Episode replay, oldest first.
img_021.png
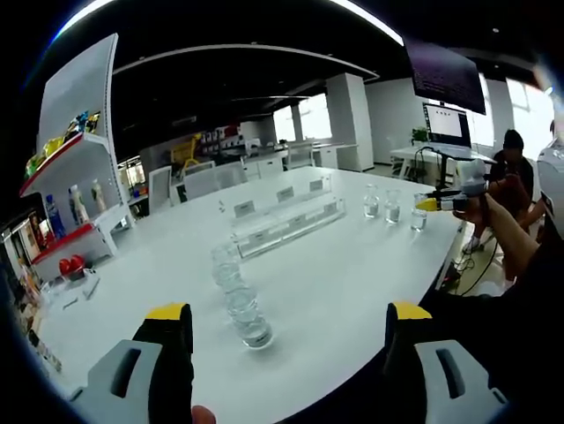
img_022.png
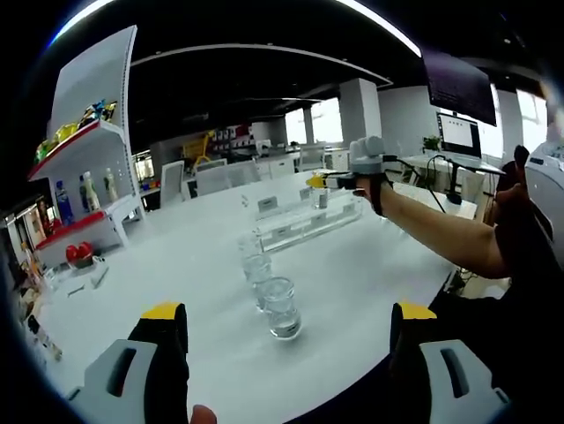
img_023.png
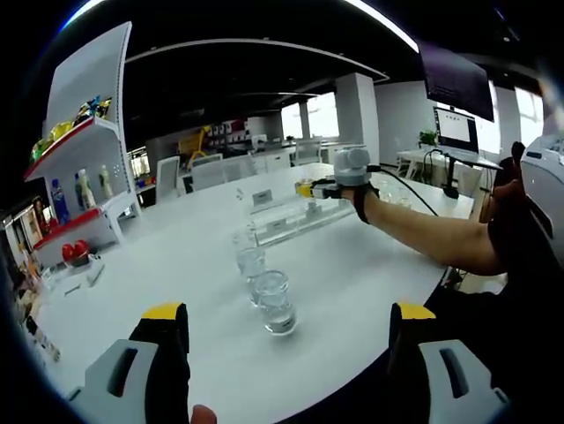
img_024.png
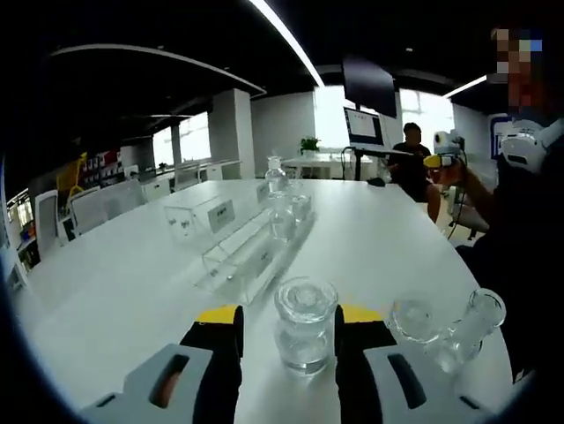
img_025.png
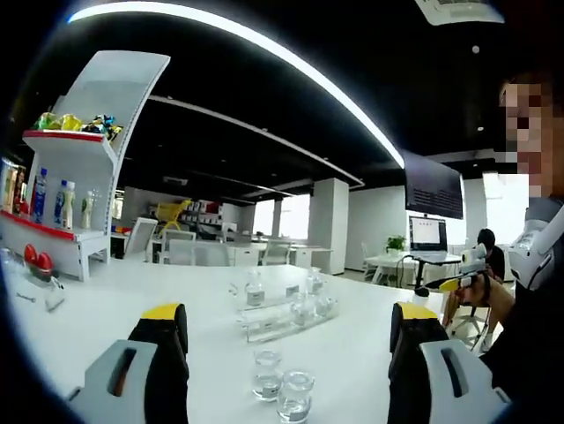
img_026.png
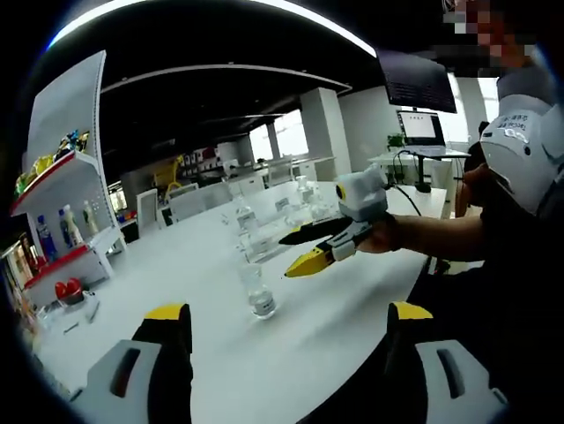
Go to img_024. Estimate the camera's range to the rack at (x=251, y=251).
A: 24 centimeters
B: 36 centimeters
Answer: A: 24 centimeters
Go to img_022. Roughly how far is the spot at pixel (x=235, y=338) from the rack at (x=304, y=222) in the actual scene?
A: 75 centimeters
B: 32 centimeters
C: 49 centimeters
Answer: B: 32 centimeters
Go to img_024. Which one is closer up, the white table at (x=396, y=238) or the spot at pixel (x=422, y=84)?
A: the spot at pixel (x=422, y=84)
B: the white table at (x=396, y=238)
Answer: B: the white table at (x=396, y=238)
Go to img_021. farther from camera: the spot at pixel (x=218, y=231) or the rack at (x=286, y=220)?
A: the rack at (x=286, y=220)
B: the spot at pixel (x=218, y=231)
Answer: B: the spot at pixel (x=218, y=231)
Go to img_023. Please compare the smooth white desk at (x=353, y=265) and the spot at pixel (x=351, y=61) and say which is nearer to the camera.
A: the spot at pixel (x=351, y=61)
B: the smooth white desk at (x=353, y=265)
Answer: B: the smooth white desk at (x=353, y=265)
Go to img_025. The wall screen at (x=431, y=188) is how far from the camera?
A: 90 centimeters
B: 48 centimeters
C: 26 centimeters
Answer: A: 90 centimeters
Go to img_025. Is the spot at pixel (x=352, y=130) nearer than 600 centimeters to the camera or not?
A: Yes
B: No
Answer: A: Yes
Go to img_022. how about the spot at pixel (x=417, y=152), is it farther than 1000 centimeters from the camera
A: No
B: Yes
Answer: A: No
